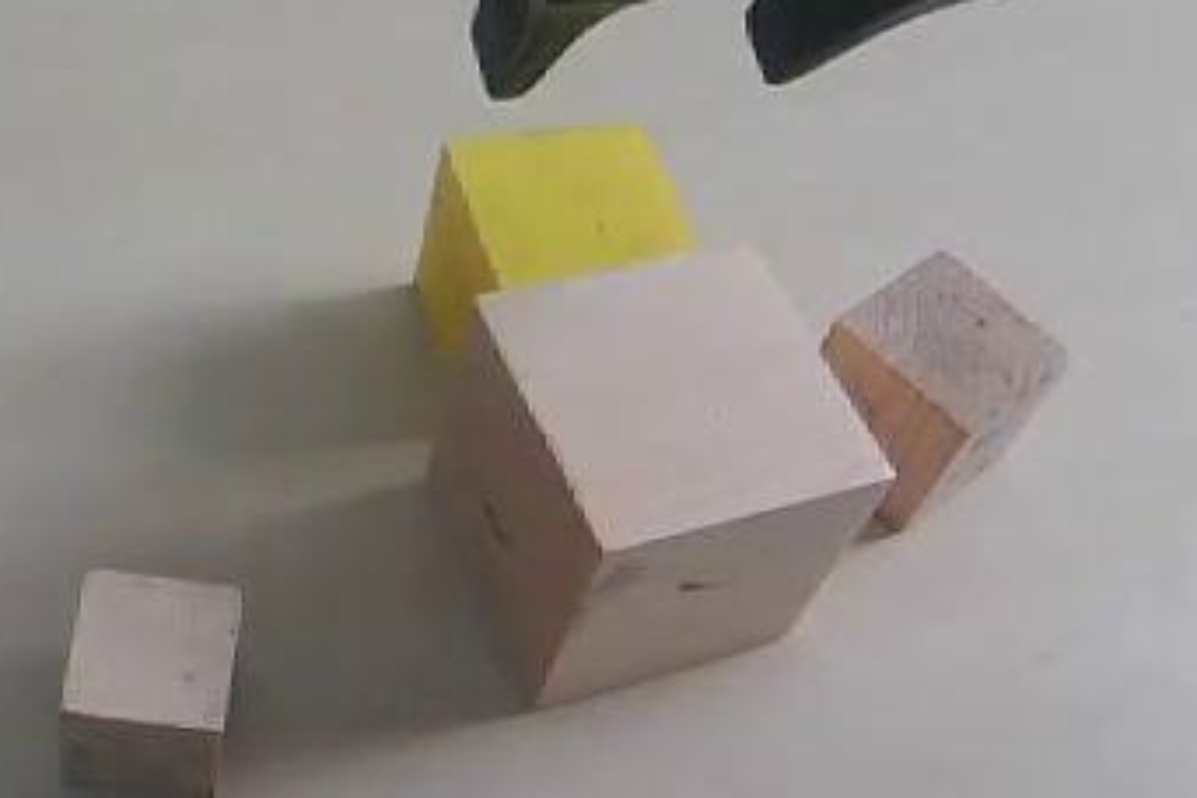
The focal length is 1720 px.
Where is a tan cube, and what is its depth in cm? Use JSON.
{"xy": [656, 474], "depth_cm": 40.3}
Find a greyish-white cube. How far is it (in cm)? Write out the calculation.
Location: (159, 638)
Endpoints: (133, 792), (162, 577)
Size in the image = √((162 − 133)² + (792 − 577)²) = 217 px
Physical size ≈ 5.4 cm
Distance = focal length × physical size ÷ size in the image = 1720 × 5.4 ÷ 217 = 42.8 cm
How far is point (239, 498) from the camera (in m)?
0.480
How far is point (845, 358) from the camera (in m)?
0.482
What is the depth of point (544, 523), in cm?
41.6
